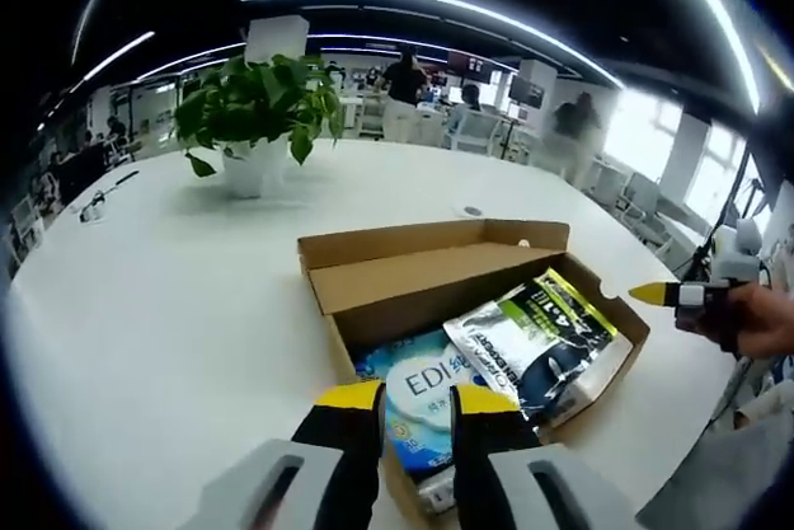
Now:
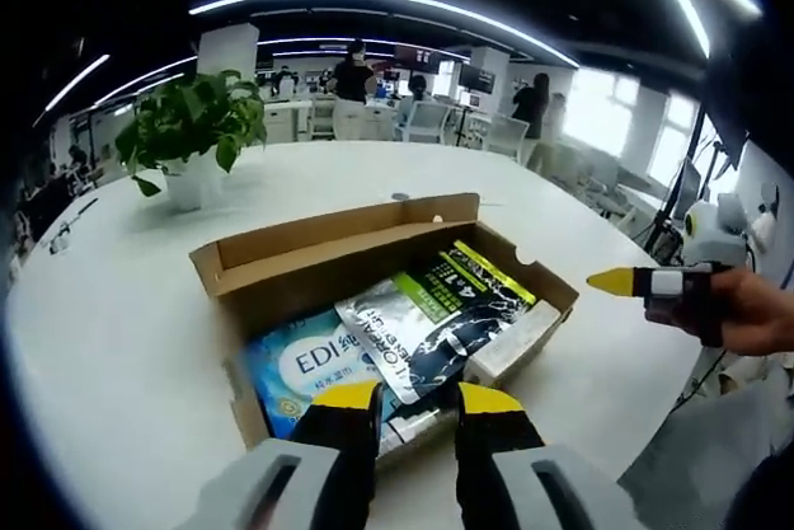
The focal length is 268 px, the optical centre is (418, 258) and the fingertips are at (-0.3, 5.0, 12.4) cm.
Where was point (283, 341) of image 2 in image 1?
[389, 360]
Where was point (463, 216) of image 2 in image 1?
[553, 245]
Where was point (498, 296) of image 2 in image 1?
[587, 326]
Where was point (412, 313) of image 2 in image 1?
[517, 338]
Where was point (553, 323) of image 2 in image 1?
[628, 354]
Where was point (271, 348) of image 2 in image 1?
[375, 368]
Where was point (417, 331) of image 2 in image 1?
[523, 355]
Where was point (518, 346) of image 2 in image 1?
[605, 375]
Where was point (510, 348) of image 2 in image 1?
[599, 377]
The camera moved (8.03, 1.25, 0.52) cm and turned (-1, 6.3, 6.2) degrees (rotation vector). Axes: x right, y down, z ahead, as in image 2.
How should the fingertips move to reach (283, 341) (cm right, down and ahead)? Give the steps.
In image 1: (389, 360)
Lens distortion: too large to triangulate
Depth ~ 20.7 cm
Right of the camera ~ -11.9 cm
Down from the camera ~ 7.2 cm
Offset = (right, down, depth) - fingertips = (-11.9, 7.2, 20.7) - (-0.3, 5.0, 12.4) = (-11.6, 2.2, 8.3) cm
Between the fingers? no
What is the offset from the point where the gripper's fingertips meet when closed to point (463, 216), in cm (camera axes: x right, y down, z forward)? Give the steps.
In image 1: (553, 245)
Lens distortion: too large to triangulate
Depth ~ 34.1 cm
Right of the camera ~ 5.7 cm
Down from the camera ~ -5.5 cm
Offset = (right, down, depth) - fingertips = (5.7, -5.5, 34.1) - (-0.3, 5.0, 12.4) = (6.0, -10.5, 21.7) cm
Between the fingers? no
